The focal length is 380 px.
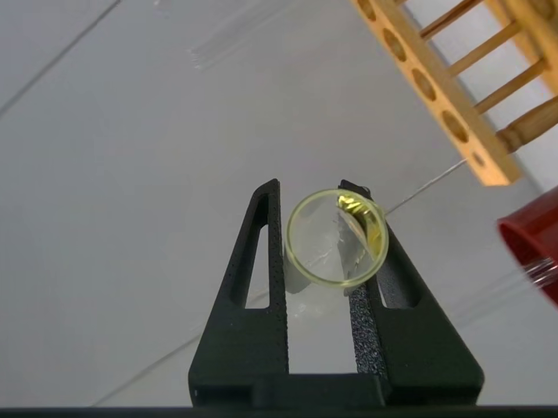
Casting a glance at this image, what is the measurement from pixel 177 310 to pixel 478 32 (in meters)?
0.440

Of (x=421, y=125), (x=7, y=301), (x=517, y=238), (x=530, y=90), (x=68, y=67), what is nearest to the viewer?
(x=517, y=238)

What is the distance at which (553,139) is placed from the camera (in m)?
0.311

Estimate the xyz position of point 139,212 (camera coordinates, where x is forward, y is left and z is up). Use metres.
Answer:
(0.471, 0.175, -0.004)

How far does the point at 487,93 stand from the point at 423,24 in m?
0.101

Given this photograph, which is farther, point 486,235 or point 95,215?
point 95,215

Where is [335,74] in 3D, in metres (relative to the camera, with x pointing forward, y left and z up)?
(0.420, -0.063, 0.152)

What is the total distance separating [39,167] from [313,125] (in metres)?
0.356

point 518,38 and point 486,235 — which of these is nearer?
point 518,38

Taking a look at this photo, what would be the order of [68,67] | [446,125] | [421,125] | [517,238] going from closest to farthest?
[446,125]
[517,238]
[421,125]
[68,67]

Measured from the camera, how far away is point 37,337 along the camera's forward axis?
0.510m

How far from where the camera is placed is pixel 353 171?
0.427 meters

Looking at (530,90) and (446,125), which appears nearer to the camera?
(446,125)

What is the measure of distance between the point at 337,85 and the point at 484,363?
1.177ft

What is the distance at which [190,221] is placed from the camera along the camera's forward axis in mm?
463

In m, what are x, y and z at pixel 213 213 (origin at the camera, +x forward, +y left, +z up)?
(0.458, 0.080, -0.006)

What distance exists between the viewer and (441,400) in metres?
0.067

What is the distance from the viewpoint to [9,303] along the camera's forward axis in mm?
510

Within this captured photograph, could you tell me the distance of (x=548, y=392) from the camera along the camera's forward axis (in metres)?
0.417

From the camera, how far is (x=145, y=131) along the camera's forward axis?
458 millimetres

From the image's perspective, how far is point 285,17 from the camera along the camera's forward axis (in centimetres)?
42.3

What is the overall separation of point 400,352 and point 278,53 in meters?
0.412

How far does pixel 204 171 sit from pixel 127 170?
0.331ft
